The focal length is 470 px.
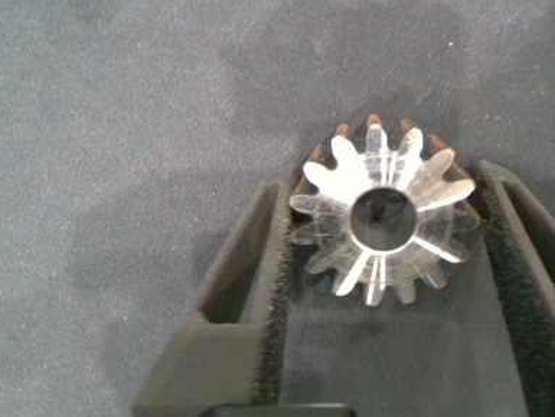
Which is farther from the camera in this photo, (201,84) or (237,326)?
(201,84)

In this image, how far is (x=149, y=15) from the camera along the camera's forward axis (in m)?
0.123

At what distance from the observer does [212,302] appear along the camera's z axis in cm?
8.2

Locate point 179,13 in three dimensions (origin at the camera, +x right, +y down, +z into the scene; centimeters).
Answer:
(-2.4, -4.9, 12.1)

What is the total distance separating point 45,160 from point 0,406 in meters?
0.087

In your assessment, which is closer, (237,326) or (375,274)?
(237,326)

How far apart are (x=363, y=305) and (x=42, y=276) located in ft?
0.316

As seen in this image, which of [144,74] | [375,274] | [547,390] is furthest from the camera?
[144,74]

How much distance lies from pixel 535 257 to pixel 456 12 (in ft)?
0.207

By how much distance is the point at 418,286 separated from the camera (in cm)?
12.9

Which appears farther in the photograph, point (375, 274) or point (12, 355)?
point (12, 355)

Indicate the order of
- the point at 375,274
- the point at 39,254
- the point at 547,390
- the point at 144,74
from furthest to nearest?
the point at 39,254, the point at 144,74, the point at 375,274, the point at 547,390

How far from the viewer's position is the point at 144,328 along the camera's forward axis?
0.149 meters

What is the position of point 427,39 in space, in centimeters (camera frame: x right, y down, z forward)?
(3.7, -4.2, 11.1)

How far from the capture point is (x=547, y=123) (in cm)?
11.0

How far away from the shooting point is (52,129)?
5.37 inches

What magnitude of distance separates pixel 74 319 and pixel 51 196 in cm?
3.9

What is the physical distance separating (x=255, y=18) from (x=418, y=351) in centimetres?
10.3

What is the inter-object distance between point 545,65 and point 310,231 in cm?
7.1

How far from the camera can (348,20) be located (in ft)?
0.371

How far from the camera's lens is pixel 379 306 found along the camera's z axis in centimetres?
13.3

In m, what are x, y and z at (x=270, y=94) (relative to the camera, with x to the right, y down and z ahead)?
(-0.001, -0.030, 0.122)

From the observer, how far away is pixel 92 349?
0.155 m
